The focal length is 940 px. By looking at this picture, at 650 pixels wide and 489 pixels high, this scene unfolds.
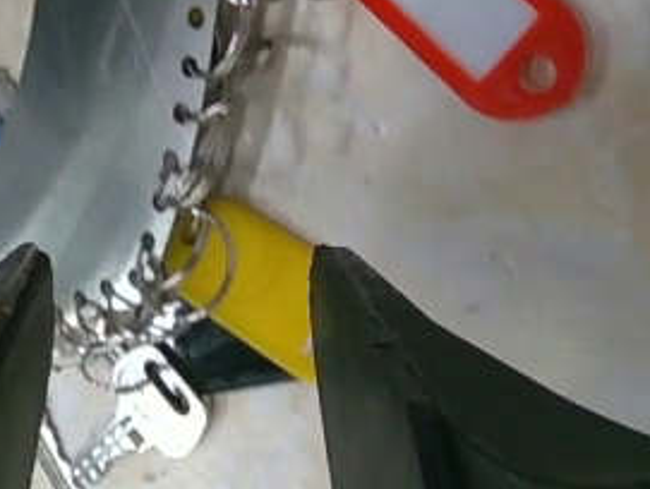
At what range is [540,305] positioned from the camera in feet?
0.545

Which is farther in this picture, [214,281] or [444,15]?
[214,281]

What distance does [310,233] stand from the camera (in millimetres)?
185

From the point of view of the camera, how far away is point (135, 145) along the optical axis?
0.188 m

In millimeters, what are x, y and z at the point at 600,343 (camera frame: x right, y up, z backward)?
(45, -16, -163)

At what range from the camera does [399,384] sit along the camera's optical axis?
92 mm

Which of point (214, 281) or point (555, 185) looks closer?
point (555, 185)

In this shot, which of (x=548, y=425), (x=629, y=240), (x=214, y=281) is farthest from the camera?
(x=214, y=281)

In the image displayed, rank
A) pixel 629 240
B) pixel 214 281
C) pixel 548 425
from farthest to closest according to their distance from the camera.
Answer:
pixel 214 281 → pixel 629 240 → pixel 548 425

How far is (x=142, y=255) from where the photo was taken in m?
0.193

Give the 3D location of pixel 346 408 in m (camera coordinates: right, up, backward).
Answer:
(0.002, -0.019, -0.117)

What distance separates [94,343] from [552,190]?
0.369 feet

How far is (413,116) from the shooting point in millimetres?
168

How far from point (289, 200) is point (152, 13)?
45 mm

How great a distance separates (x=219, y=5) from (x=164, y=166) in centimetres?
3.5

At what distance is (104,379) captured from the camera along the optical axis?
22.4 centimetres

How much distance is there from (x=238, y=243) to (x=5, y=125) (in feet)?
0.213

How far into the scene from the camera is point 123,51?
0.599 feet

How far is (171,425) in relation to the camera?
214 millimetres

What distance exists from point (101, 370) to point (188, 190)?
0.207 ft

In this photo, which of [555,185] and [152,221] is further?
[152,221]

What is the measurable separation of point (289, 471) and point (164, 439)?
1.27 inches

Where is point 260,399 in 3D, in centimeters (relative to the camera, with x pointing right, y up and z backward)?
(-1.4, -3.2, -20.2)
